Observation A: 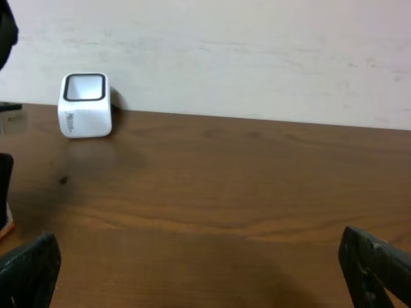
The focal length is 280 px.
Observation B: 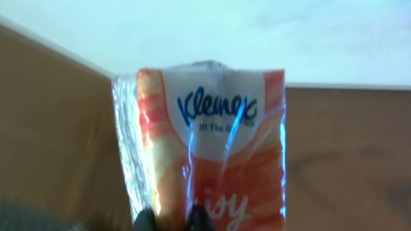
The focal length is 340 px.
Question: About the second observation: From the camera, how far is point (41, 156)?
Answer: Approx. 31.8 inches.

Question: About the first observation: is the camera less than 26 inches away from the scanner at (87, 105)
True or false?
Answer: True.

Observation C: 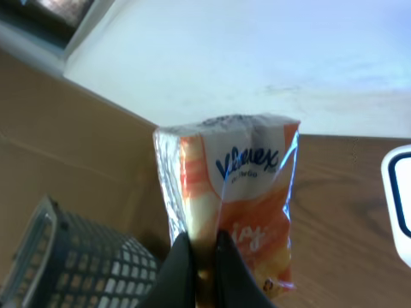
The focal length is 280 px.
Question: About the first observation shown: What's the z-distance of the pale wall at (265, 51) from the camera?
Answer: Approx. 21.3 inches.

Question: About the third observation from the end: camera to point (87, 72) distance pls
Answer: Approx. 20.8 inches.

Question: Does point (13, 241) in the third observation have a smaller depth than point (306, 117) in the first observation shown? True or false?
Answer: False.

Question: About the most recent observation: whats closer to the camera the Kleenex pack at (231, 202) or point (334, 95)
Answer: The Kleenex pack at (231, 202).

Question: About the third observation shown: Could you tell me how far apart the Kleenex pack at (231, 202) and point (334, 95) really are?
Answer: Approx. 11.6 inches.

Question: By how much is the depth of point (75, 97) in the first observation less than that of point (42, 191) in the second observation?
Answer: 12.8 inches.

